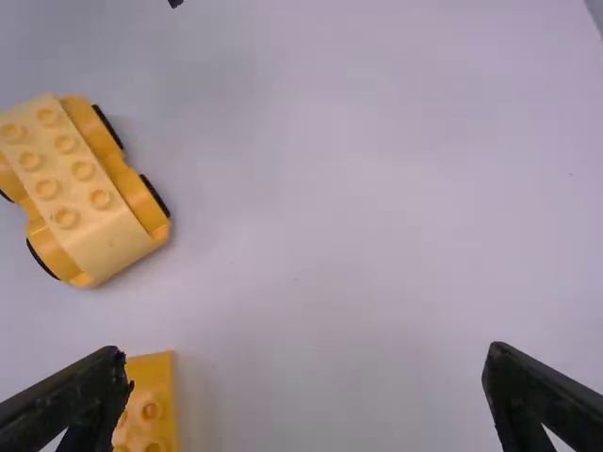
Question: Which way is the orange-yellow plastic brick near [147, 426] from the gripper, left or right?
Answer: It's left for the orange-yellow plastic brick near [147, 426].

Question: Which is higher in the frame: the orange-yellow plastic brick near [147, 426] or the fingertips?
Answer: The fingertips are higher in the frame.

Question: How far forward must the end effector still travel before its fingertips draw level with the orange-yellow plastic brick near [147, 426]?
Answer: About 3.5 cm along the axis.

